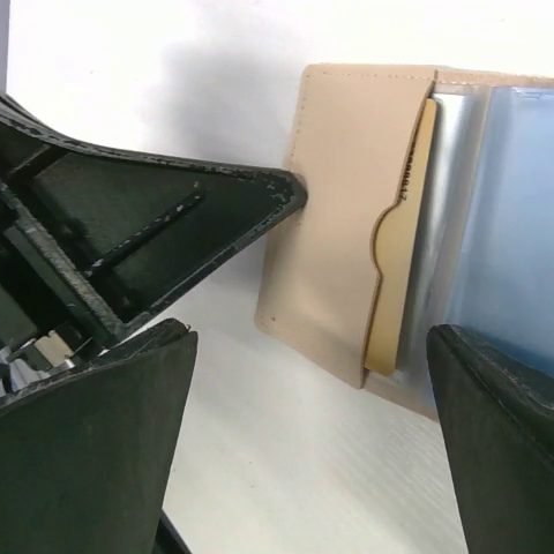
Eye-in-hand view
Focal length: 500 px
Input: State the distance between the gripper fingertips and the gold credit card. Reply in plain English.
Output: Roughly 4.7 centimeters.
